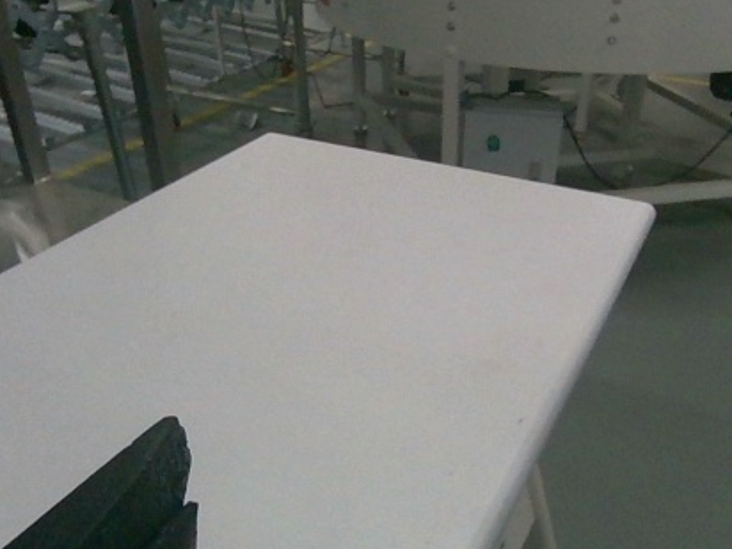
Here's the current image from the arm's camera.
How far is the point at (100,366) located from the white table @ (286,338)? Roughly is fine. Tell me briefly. Roughly 0.13 m in a straight line.
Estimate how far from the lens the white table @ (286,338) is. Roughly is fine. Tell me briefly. Estimated at 0.56 m.
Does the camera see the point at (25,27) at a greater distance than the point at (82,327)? yes
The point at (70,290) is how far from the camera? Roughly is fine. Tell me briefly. Looks like 0.63 m.
